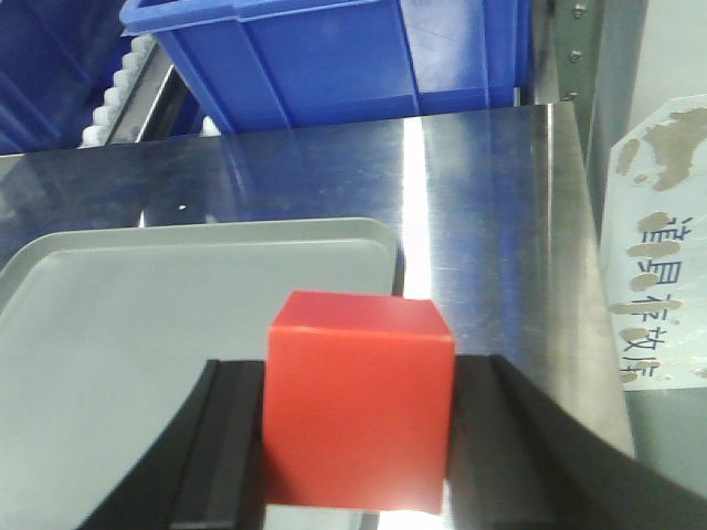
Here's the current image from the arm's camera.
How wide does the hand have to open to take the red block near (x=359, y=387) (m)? 0.034m
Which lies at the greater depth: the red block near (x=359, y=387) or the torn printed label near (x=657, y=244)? The torn printed label
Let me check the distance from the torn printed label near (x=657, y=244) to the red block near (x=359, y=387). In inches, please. 34.6in
